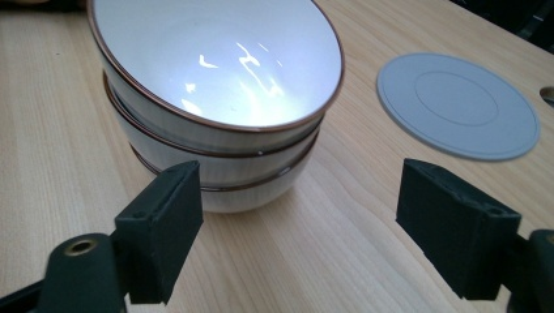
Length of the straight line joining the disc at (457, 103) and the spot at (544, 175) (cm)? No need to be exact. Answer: My estimate is 9 cm.
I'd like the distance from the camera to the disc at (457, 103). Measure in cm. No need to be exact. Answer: I'd say 29 cm.
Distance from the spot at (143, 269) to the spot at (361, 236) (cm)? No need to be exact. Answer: Close to 16 cm.
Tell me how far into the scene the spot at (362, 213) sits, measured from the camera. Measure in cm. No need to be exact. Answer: Roughly 21 cm from the viewpoint.
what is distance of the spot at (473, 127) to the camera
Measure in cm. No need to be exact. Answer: I'd say 27 cm.
